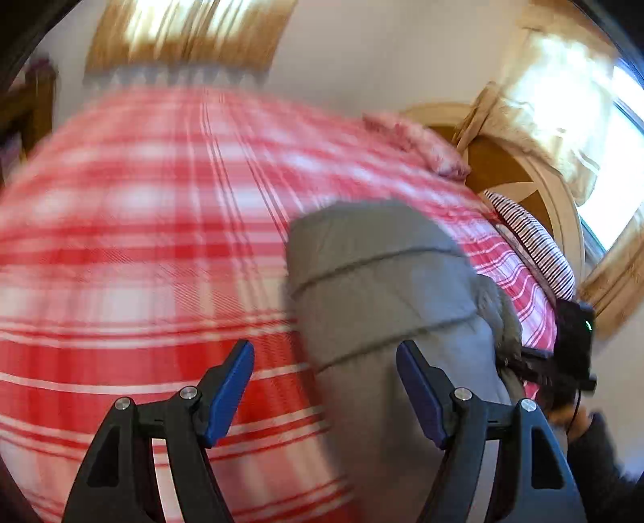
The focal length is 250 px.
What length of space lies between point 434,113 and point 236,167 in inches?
63.24

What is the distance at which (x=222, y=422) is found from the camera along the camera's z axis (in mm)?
70

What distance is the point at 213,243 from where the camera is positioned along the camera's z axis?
10.37 inches

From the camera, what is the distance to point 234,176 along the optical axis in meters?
0.370

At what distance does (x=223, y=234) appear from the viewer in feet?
0.914

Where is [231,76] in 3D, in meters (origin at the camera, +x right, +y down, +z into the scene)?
(-0.697, -1.498, 1.293)

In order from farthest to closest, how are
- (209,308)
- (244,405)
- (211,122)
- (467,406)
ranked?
(211,122)
(209,308)
(244,405)
(467,406)

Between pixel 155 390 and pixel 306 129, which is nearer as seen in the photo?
pixel 155 390

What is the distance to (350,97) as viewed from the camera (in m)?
1.766

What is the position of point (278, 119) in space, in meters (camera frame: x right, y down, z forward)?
(-0.152, -0.527, 0.696)

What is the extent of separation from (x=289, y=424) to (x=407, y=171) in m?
0.889

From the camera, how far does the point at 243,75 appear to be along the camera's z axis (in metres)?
1.322

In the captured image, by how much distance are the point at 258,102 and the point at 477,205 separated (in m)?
1.117

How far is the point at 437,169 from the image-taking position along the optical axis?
995 mm

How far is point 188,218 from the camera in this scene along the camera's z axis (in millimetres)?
272

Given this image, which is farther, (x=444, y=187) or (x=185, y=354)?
(x=444, y=187)

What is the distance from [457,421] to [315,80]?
7.341ft
